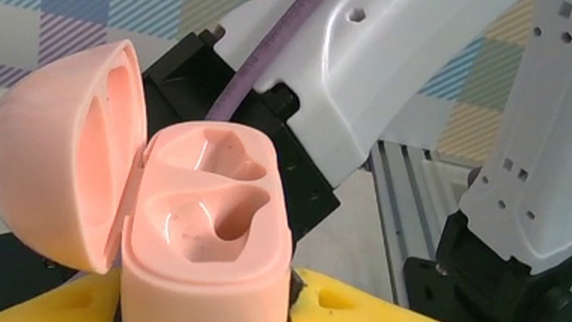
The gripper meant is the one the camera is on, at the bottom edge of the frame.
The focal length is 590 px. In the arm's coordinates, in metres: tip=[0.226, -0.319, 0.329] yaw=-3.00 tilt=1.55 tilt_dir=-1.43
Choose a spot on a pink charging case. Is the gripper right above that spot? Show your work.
Pink charging case: pixel (190, 205)
Where the gripper would land: (205, 306)
Offset right in the image ≈ -0.006 m
Offset up in the image ≈ -0.006 m, ignoring height (the point only appears above the landing spot because of the viewpoint)
Image right, in the arm's axes = (cos(yaw), sin(yaw)) = (cos(-3.00), sin(-3.00)) = (-0.990, -0.141)
Image up, in the arm's axes = (-sin(yaw), cos(yaw)) = (0.141, -0.990)
Move = offset right × image right + offset up × image up = -0.006 × (-0.990, -0.141) + (-0.006) × (0.141, -0.990) = (0.005, 0.007) m
New position = tip + move = (0.226, -0.319) + (0.005, 0.007) = (0.231, -0.312) m
Distance to move = √(0.005² + 0.007²) = 0.009 m
Lined up (within 0.02 m)? 0.009 < 0.02, so yes
